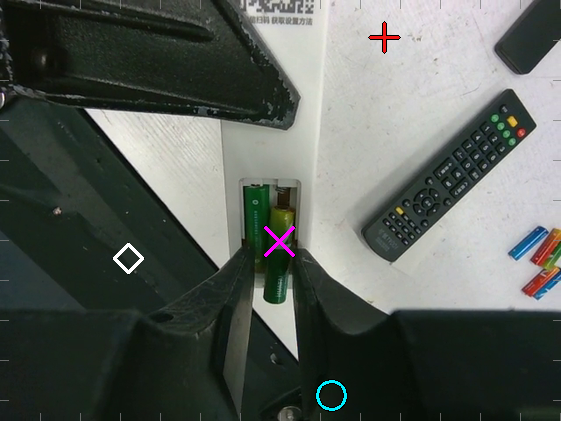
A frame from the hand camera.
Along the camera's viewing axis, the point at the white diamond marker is 336 millimeters out.
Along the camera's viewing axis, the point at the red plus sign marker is 287 millimeters out.
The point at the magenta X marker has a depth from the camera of 143 millimeters.
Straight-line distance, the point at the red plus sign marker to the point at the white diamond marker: 308 millimeters.
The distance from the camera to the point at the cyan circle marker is 62 millimeters.
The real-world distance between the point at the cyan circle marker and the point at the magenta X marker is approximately 84 millimeters.
